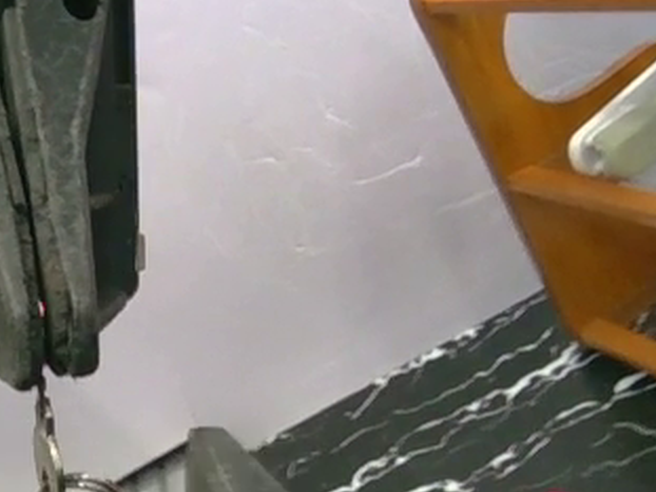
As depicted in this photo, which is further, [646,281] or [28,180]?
[646,281]

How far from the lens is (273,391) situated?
0.844 metres

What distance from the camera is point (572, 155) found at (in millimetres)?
605

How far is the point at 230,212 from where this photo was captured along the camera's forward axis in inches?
30.45

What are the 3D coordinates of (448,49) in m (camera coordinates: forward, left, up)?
(0.606, -0.069, 0.119)

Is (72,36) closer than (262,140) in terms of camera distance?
Yes

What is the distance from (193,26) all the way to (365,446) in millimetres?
356

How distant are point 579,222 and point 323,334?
0.815ft

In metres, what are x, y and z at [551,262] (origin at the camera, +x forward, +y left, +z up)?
(0.685, -0.150, -0.014)

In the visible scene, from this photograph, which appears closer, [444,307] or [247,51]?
[247,51]

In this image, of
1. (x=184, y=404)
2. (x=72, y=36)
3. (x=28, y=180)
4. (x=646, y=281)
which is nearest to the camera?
(x=28, y=180)

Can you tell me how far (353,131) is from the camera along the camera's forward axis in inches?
30.49

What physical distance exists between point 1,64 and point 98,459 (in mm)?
719

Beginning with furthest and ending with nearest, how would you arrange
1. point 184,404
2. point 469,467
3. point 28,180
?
point 184,404 > point 469,467 > point 28,180

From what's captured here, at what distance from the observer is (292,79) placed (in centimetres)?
74.7

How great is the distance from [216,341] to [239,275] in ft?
0.214

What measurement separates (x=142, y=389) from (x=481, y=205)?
1.096 ft

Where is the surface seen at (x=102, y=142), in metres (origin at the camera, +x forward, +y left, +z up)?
(0.205, 0.051, 0.024)

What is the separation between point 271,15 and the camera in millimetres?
725

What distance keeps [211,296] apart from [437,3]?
12.94 inches

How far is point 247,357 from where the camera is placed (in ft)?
2.711

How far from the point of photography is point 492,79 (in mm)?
623

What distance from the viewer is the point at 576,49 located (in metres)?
0.795
